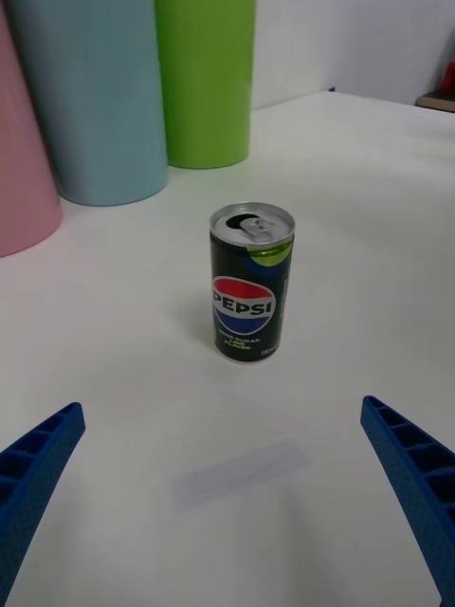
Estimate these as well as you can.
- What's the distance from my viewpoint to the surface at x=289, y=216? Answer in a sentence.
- The photo places the surface at x=289, y=216 at a depth of 23 cm.
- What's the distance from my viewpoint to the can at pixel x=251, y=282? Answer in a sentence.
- The photo places the can at pixel x=251, y=282 at a depth of 23 cm.
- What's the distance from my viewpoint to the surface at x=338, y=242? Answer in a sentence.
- The photo places the surface at x=338, y=242 at a depth of 40 cm.
